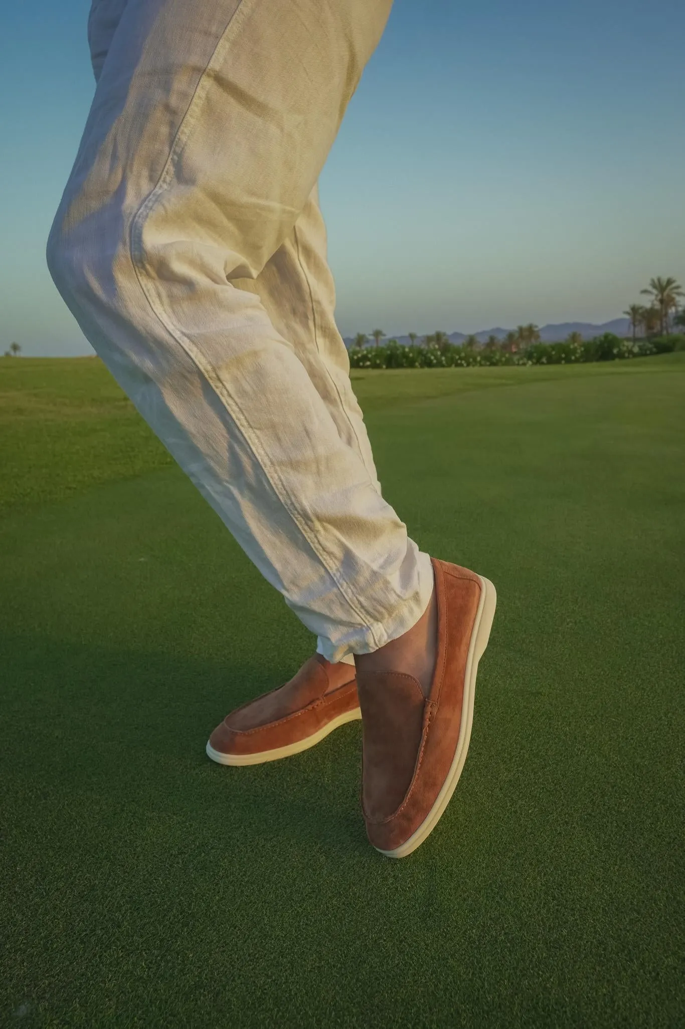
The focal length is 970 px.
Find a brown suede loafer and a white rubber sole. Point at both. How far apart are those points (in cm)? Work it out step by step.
Brown suede loafer: pixel (420, 721), depth: about 81.8 cm
White rubber sole: pixel (466, 719), depth: about 84.5 cm
Difference in the image plane: about 4.2 cm
Depth difference = 84.5 - 81.8 = 2.7 cm
Distance = sqrt(difference in the image plane^2 + depth difference^2) = sqrt(4.2^2 + 2.7^2) = 5.0 cm
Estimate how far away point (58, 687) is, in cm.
106.5
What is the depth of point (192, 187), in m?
0.697
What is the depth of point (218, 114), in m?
0.698
